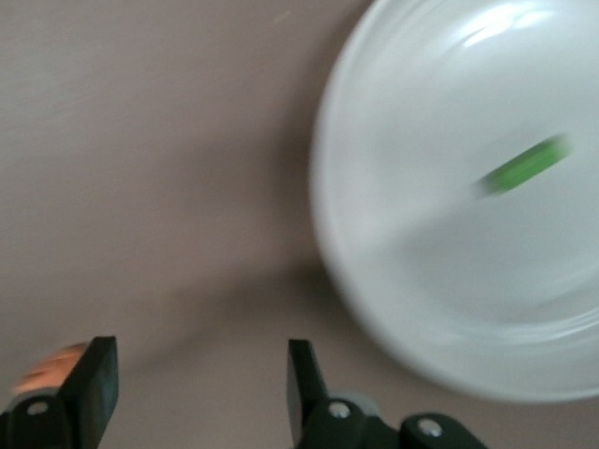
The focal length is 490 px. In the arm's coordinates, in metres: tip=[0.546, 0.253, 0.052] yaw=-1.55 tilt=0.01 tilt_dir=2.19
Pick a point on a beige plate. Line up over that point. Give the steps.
Beige plate: at (399, 261)
Going straight down, the gripper lands at: (212, 301)
Offset right in the image ≈ 0.081 m
Offset up in the image ≈ 0.019 m
Image right, in the arm's axes = (cos(yaw), sin(yaw)) = (cos(-1.55), sin(-1.55)) = (0.021, -1.000)
Image up, in the arm's axes = (-sin(yaw), cos(yaw)) = (1.000, 0.021)
Move = offset right × image right + offset up × image up = 0.081 × (0.021, -1.000) + 0.019 × (1.000, 0.021) = (0.021, -0.081) m
New position = tip + move = (0.546, 0.253) + (0.021, -0.081) = (0.567, 0.172) m
Distance to move = √(0.021² + (-0.081)²) = 0.084 m
Lined up before the move (within 0.02 m)? 0.084 ≥ 0.02, so no
